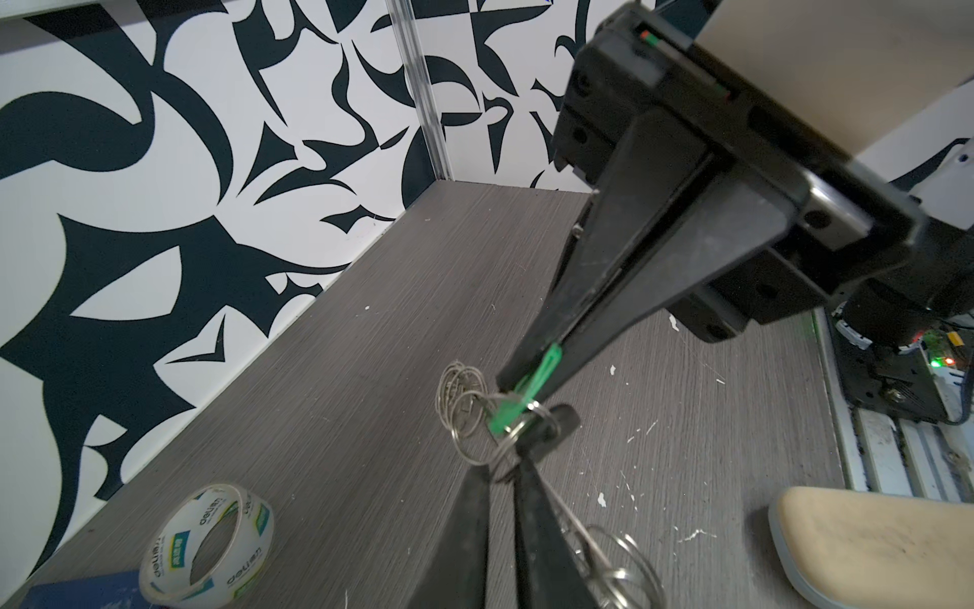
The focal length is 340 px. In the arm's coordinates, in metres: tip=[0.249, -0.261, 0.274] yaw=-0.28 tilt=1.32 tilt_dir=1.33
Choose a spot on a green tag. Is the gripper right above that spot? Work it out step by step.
Green tag: at (529, 385)
Spot straight below the gripper: below the image
Offset right in the image ~ 0.013 m
Offset up in the image ~ 0.011 m
Image right, in the arm's axes = (cos(yaw), sin(yaw)) = (cos(-0.28), sin(-0.28)) = (0.961, -0.276)
Image up, in the arm's axes = (-sin(yaw), cos(yaw)) = (0.276, 0.961)
Move = offset right * image right + offset up * image up = 0.013 * (0.961, -0.276) + 0.011 * (0.276, 0.961) = (0.016, 0.007) m
Target = tip + move = (0.249, -0.261) + (0.016, 0.007) = (0.265, -0.254) m
Distance to move = sqrt(0.016**2 + 0.007**2) = 0.017 m
Lined up (within 0.02 m)? 0.017 < 0.02, so yes
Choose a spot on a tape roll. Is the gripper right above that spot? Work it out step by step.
Tape roll: at (218, 502)
Spot straight below the gripper: below the image
Offset right in the image ~ -0.330 m
Offset up in the image ~ 0.095 m
Image right, in the arm's axes = (cos(yaw), sin(yaw)) = (cos(-0.28), sin(-0.28)) = (0.961, -0.276)
Image up, in the arm's axes = (-sin(yaw), cos(yaw)) = (0.276, 0.961)
Move = offset right * image right + offset up * image up = -0.330 * (0.961, -0.276) + 0.095 * (0.276, 0.961) = (-0.291, 0.182) m
Target = tip + move = (0.249, -0.261) + (-0.291, 0.182) = (-0.042, -0.079) m
Distance to move = sqrt((-0.291)**2 + 0.182**2) = 0.343 m
Lined up (within 0.02 m)? 0.343 >= 0.02, so no
